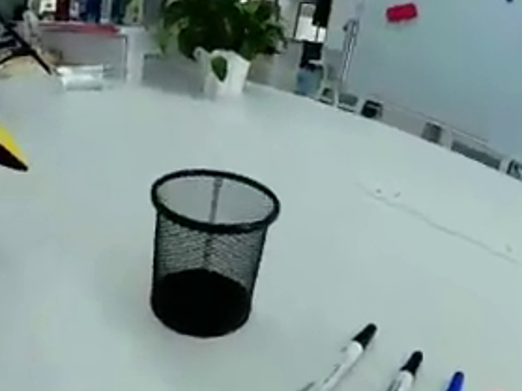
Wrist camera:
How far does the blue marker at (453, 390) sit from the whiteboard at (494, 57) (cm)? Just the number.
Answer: 122.3
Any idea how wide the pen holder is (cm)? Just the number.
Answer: 7.1
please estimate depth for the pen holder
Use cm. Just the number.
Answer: 28.8
